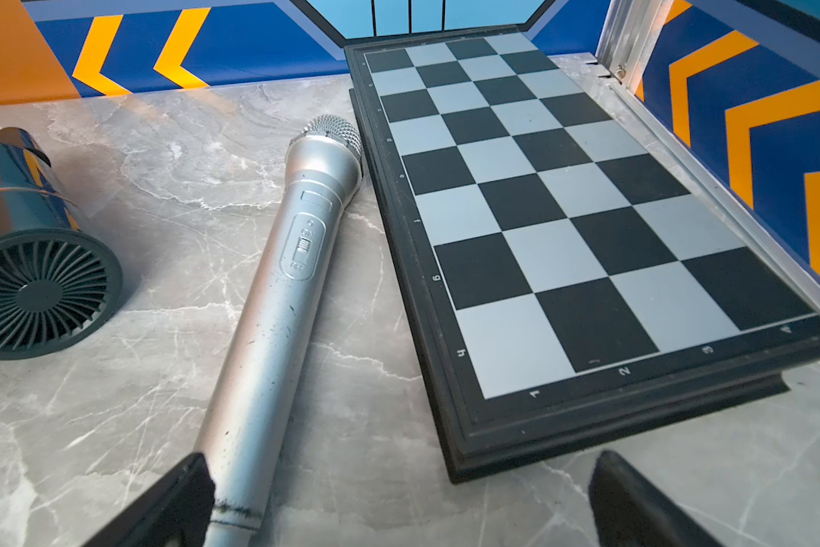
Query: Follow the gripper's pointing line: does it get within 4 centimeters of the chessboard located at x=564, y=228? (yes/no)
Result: no
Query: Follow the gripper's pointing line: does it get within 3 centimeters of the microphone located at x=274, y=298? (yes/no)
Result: no
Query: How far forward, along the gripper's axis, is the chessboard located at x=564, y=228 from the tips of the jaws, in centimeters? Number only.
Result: 11.3
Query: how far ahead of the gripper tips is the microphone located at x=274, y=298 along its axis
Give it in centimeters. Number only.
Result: 8.6
